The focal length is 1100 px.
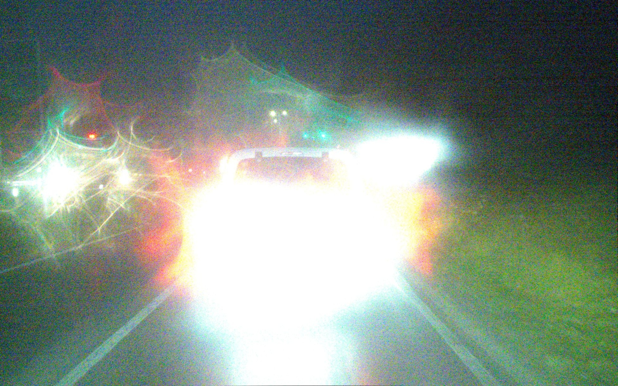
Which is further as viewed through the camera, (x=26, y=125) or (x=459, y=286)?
(x=26, y=125)

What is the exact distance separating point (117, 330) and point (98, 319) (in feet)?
3.06

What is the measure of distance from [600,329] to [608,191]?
9535 mm

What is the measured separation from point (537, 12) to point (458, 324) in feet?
94.4

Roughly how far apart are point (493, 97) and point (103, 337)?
25.5 m

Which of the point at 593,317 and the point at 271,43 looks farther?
the point at 271,43

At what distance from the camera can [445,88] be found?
40635mm

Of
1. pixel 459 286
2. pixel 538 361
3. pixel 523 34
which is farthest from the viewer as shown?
pixel 523 34

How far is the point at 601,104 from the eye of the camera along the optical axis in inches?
750

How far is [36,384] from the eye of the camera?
26.1 feet

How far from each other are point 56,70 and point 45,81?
427 millimetres

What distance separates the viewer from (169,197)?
1116 centimetres

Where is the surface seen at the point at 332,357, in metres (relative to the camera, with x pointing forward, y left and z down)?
(11.18, -0.26, 1.70)

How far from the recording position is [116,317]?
11.4m

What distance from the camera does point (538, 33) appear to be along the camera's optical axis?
3811 cm

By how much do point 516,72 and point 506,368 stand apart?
26.2m

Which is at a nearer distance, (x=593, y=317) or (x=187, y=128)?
(x=593, y=317)

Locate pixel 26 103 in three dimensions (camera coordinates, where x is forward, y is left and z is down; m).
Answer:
(30.59, 7.77, -2.36)

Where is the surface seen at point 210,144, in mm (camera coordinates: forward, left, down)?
(11276, 981, -457)

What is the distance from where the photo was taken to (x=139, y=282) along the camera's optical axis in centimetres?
1109

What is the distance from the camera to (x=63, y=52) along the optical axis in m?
30.6

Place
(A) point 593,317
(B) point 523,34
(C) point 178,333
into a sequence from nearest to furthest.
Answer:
(A) point 593,317 < (C) point 178,333 < (B) point 523,34

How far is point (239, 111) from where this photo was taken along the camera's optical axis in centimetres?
1125
